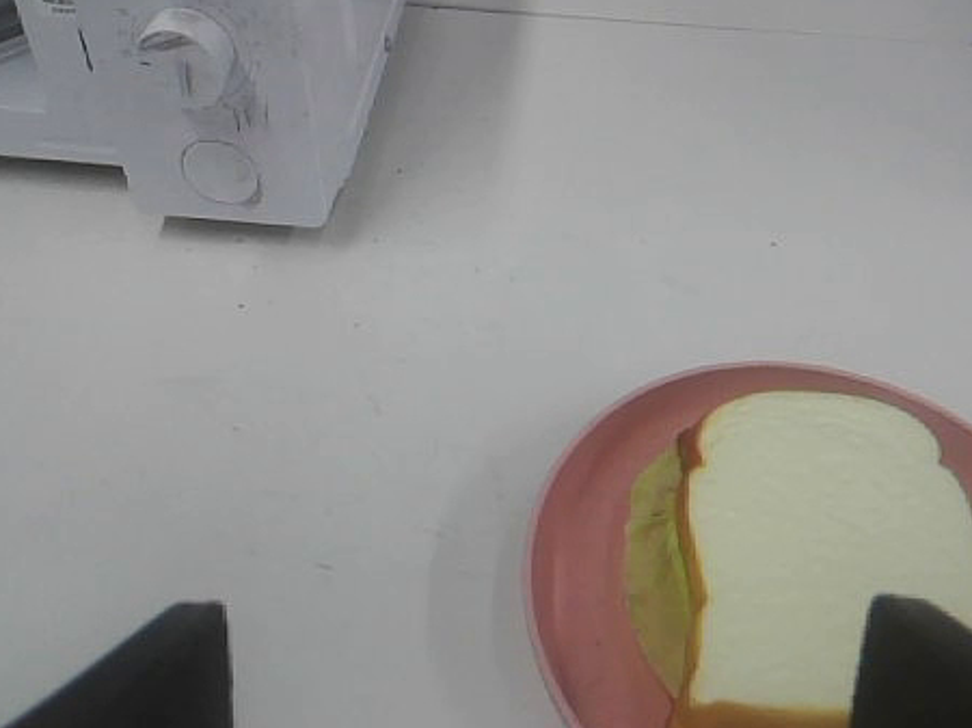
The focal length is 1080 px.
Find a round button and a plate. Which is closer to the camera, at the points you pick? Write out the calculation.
Round button: at (225, 178), depth ≈ 50.4 cm
Plate: at (610, 696), depth ≈ 37.2 cm
Compare the depths: 37.2 < 50.4
Closer to the camera: plate
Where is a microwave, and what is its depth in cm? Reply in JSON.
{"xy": [201, 55], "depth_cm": 43.8}
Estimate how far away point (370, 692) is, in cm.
37.7
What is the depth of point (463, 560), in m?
0.415
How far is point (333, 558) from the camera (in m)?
0.414
